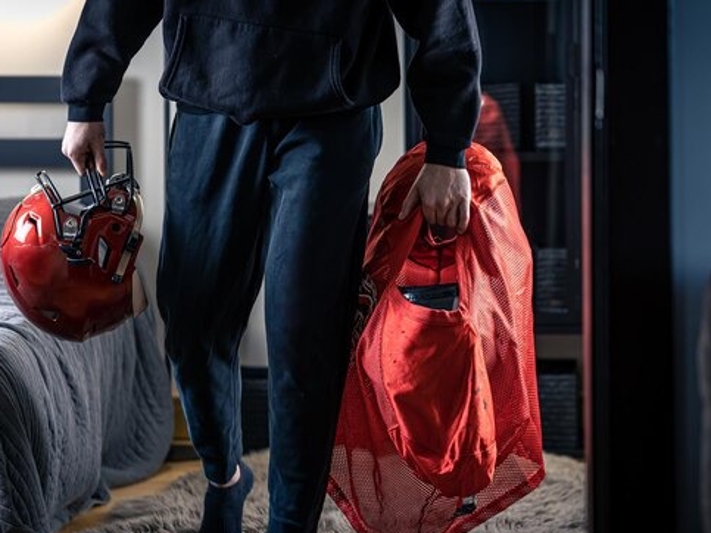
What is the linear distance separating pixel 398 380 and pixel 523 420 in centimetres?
25

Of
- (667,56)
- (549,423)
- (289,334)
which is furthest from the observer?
(549,423)

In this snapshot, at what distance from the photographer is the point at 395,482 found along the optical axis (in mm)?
1770

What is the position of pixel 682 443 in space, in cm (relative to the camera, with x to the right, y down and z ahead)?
(33, 18, 105)

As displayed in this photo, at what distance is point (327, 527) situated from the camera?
2127 mm

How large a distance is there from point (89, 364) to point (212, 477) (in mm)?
665

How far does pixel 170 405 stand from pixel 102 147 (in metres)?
1.40

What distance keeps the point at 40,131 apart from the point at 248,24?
218 cm

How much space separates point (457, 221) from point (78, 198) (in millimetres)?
608

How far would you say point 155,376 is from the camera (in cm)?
292

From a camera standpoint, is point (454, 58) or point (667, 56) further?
point (454, 58)

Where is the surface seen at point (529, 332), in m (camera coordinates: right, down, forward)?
(0.30, 0.11, 1.78)

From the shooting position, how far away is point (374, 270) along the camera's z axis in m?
1.71

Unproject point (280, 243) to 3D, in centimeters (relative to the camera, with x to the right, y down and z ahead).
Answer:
(-11, -3, 156)

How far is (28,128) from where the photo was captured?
350 centimetres

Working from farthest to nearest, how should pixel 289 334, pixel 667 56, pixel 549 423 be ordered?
pixel 549 423 > pixel 289 334 > pixel 667 56

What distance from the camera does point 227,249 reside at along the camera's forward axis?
1.61m

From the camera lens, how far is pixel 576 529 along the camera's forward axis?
6.98 feet

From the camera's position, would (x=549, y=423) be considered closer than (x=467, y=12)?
No

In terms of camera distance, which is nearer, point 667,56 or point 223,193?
point 667,56

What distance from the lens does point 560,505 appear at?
2.35 meters

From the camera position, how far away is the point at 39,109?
350 centimetres

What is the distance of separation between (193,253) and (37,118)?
2095 mm
